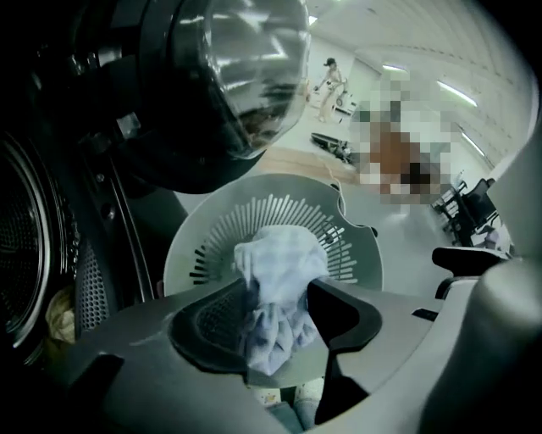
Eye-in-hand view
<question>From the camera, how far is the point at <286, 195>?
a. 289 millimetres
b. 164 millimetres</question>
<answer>a.</answer>
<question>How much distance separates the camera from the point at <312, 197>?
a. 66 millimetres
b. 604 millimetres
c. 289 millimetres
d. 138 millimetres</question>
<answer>c.</answer>
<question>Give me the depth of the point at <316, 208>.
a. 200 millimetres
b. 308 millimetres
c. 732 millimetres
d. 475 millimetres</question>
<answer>b.</answer>
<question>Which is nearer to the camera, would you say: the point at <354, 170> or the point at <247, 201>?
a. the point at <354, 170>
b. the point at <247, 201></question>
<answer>b.</answer>
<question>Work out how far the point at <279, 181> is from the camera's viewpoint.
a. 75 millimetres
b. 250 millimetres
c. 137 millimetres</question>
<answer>b.</answer>
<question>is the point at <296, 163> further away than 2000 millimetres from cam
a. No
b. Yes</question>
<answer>a.</answer>
